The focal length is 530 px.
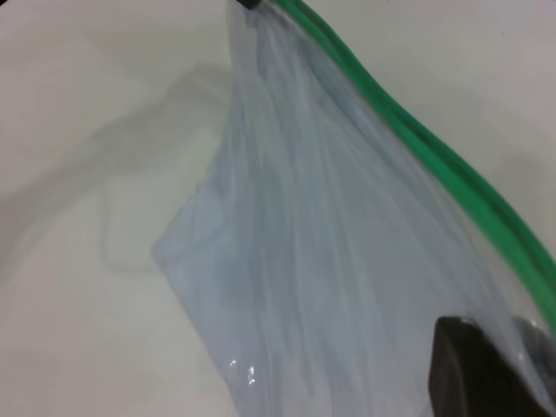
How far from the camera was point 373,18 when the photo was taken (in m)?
0.425

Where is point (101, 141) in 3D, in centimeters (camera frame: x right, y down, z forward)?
(-15.1, -6.3, 46.8)

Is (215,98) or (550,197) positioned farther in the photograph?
(215,98)

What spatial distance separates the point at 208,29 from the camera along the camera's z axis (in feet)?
1.599

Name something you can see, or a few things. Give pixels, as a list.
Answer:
- green zipper (417, 140)

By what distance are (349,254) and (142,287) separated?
153 millimetres

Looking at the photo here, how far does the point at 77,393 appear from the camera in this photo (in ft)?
1.159

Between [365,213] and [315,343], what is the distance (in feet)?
0.282

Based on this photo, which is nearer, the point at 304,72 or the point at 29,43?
the point at 304,72

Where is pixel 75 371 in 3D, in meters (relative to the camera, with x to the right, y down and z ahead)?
(-0.135, 0.108, 0.363)

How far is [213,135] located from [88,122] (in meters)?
0.136

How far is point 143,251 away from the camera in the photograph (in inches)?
15.46

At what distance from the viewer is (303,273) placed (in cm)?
33.3

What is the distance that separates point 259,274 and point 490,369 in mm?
251

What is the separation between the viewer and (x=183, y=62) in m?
0.479

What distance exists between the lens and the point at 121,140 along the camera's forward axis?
1.508 ft

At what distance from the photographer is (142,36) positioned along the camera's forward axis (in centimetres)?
51.7

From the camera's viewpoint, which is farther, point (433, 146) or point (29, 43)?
point (29, 43)
